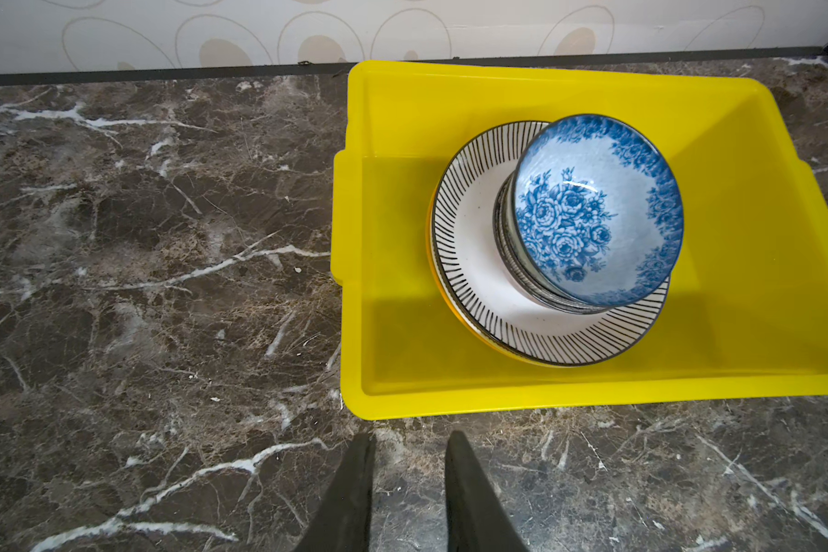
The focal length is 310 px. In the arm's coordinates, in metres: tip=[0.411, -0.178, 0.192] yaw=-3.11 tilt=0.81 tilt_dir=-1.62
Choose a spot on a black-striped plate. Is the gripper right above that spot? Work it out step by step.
Black-striped plate: pixel (542, 334)
Going straight down, the gripper lands at: (394, 426)
Gap right in the picture: about 0.123 m
Gap up in the picture: about 0.057 m
Picture right, in the arm's axes = (cos(yaw), sin(yaw)) = (cos(-3.11), sin(-3.11)) = (-1.000, -0.032)
Picture up, in the arm's axes = (-sin(yaw), cos(yaw)) = (0.032, -1.000)
Move = gap right * picture right + gap up * picture up = 0.123 * (-1.000, -0.032) + 0.057 * (0.032, -1.000) = (-0.121, -0.061) m
Goal = tip + move = (0.411, -0.178) + (-0.121, -0.061) = (0.290, -0.239) m
Distance to move = sqrt((-0.121)^2 + (-0.061)^2) = 0.136 m
Lined up (within 0.02 m)? 0.136 >= 0.02, so no
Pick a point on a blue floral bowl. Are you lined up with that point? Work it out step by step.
Blue floral bowl: pixel (588, 208)
Going straight down, the gripper lands at: (394, 426)
Gap right in the picture: about 0.151 m
Gap up in the picture: about 0.142 m
Picture right, in the arm's axes = (cos(yaw), sin(yaw)) = (cos(-3.11), sin(-3.11)) = (-1.000, -0.032)
Picture up, in the arm's axes = (-sin(yaw), cos(yaw)) = (0.032, -1.000)
Move = gap right * picture right + gap up * picture up = 0.151 * (-1.000, -0.032) + 0.142 * (0.032, -1.000) = (-0.146, -0.147) m
Goal = tip + move = (0.411, -0.178) + (-0.146, -0.147) = (0.265, -0.325) m
Distance to move = sqrt((-0.146)^2 + (-0.147)^2) = 0.207 m
Lined up (within 0.02 m)? 0.207 >= 0.02, so no
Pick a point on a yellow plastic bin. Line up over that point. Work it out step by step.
Yellow plastic bin: pixel (750, 332)
Going straight down, the gripper lands at: (394, 426)
Gap right in the picture: about 0.317 m
Gap up in the picture: about 0.061 m
Picture right, in the arm's axes = (cos(yaw), sin(yaw)) = (cos(-3.11), sin(-3.11)) = (-1.000, -0.032)
Picture up, in the arm's axes = (-sin(yaw), cos(yaw)) = (0.032, -1.000)
Move = gap right * picture right + gap up * picture up = 0.317 * (-1.000, -0.032) + 0.061 * (0.032, -1.000) = (-0.315, -0.071) m
Goal = tip + move = (0.411, -0.178) + (-0.315, -0.071) = (0.096, -0.249) m
Distance to move = sqrt((-0.315)^2 + (-0.071)^2) = 0.323 m
Lined up to begin with (within 0.02 m)? 0.323 >= 0.02, so no
